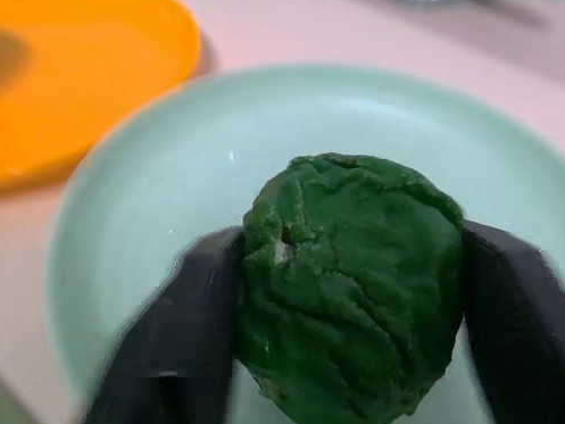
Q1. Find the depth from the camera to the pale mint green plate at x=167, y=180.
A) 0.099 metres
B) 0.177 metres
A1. B

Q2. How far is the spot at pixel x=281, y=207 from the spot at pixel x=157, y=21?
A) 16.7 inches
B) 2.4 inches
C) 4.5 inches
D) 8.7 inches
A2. D

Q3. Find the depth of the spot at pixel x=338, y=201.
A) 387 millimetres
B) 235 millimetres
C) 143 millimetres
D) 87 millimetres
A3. D

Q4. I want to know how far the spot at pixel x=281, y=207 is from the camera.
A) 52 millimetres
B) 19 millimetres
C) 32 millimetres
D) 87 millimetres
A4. D

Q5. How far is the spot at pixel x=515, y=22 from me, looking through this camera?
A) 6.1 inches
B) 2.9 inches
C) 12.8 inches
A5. C

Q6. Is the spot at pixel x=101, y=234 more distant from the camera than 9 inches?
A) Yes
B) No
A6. B

